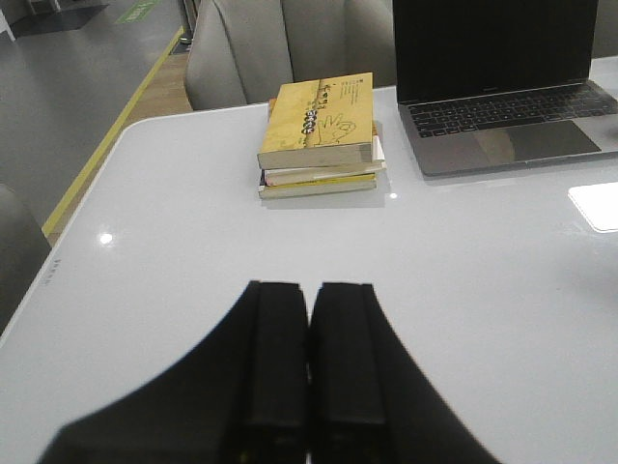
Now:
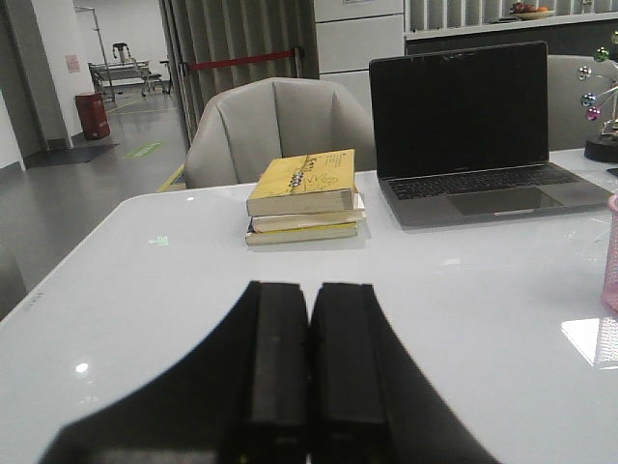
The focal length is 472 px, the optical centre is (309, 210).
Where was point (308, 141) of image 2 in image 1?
[318, 38]
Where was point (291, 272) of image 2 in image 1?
[305, 236]
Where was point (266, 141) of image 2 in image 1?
[272, 40]
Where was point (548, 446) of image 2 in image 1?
out of view
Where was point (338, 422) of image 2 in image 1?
on the gripper
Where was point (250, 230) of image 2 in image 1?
[262, 183]
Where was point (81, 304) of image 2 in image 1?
[99, 277]
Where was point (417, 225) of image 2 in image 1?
[441, 174]
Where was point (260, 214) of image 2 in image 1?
[272, 167]
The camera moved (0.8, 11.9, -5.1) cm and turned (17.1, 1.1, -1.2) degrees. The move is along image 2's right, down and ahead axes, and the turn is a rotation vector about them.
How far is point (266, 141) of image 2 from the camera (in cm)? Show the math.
Same point in image 1: (272, 40)
Lens distortion: small
With the camera's turn undone = (272, 40) rotated by (-17.1, -1.1, 1.2) degrees = (267, 187)
Disparity in y = 187 - 141 = 46 px
Pixels from centre = 187 - 210 = -23 px
Depth = (focal length * move down - pixels from centre * move ahead) / disparity = (472 * 11.9 - (-23) * (-5.1)) / 46 = (5616.8 - 117.3) / 46 = 5499.5 / 46 = 119.6 cm
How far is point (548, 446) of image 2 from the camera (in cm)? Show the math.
Same point in image 1: out of view, so can't triangulate
Depth by eye: about 30.6 cm
